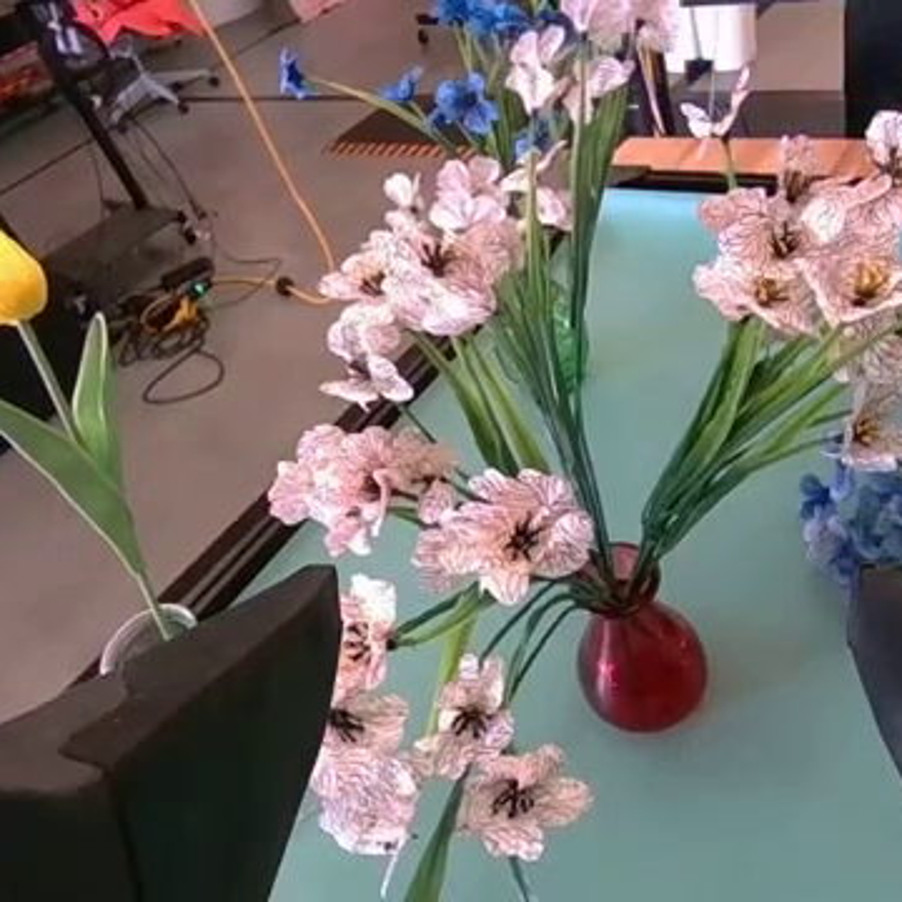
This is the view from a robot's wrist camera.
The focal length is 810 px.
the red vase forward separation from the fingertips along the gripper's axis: 25 cm
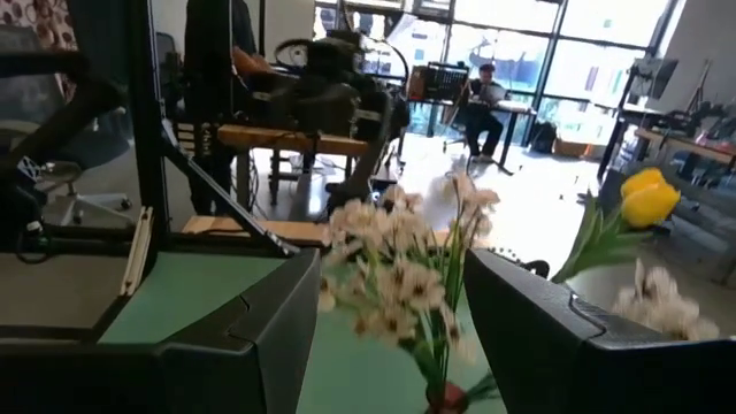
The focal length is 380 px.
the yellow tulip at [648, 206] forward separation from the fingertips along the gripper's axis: 27 cm
